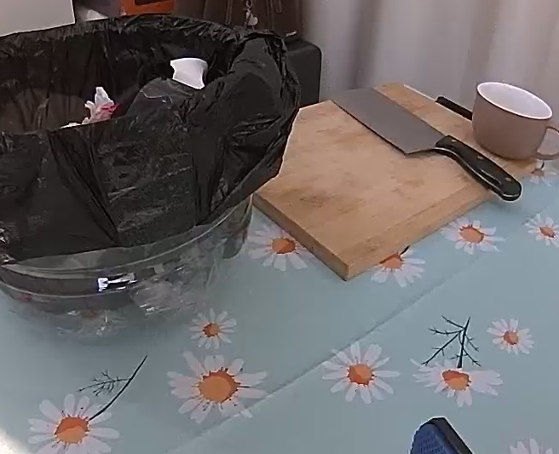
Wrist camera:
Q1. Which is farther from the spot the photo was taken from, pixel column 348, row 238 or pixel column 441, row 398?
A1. pixel column 348, row 238

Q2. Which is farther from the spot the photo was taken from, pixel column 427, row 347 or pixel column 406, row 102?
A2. pixel column 406, row 102

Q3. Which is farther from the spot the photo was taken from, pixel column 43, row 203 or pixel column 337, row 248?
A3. pixel column 337, row 248

